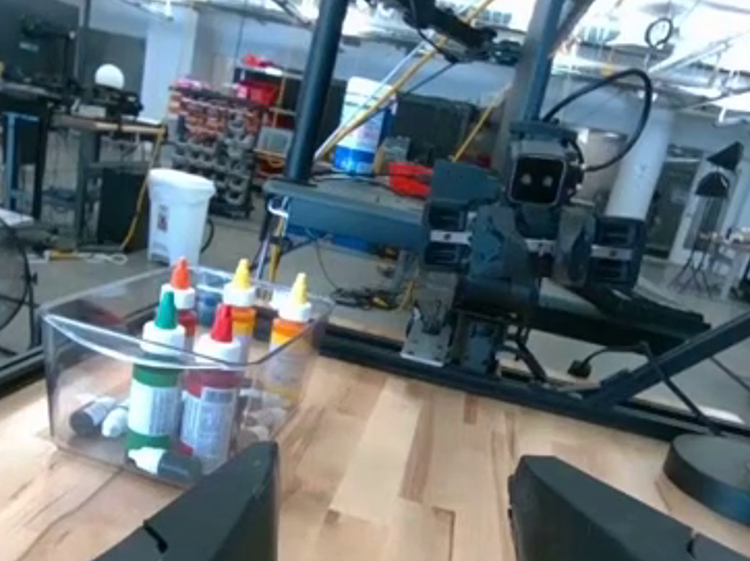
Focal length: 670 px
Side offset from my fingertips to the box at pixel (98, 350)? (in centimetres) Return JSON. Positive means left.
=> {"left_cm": 15.7}
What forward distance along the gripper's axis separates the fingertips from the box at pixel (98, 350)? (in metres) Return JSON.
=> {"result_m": 0.284}
